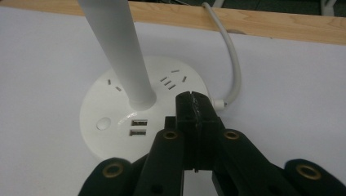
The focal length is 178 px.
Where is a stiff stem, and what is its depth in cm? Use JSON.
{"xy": [117, 49], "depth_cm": 10.2}
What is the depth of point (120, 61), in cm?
10.9
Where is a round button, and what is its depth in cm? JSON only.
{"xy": [103, 123], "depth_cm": 14.8}
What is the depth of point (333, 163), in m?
0.140
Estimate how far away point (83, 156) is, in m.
0.163
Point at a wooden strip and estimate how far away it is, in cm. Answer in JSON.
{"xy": [261, 24], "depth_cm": 28.8}
